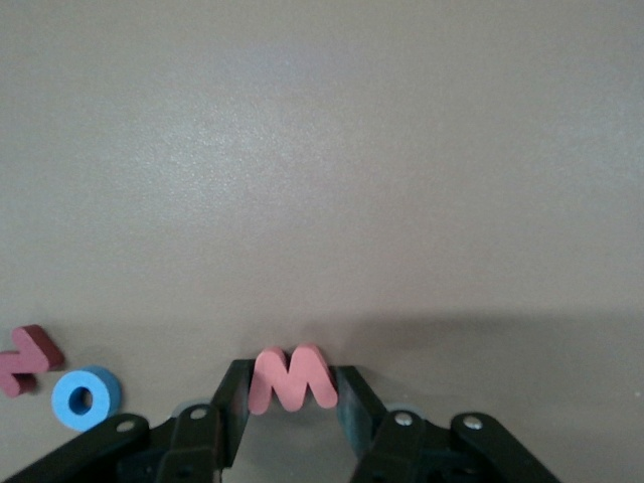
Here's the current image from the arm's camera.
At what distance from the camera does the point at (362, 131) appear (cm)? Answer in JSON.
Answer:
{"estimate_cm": 15.6}
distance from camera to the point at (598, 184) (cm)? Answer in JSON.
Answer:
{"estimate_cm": 14.7}
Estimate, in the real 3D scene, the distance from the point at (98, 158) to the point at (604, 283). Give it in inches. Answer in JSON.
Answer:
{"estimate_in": 8.3}
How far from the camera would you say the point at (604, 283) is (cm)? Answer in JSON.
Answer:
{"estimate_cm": 14.6}
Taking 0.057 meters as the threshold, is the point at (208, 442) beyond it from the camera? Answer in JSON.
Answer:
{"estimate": true}
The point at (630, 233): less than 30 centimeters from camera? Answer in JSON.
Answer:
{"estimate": true}
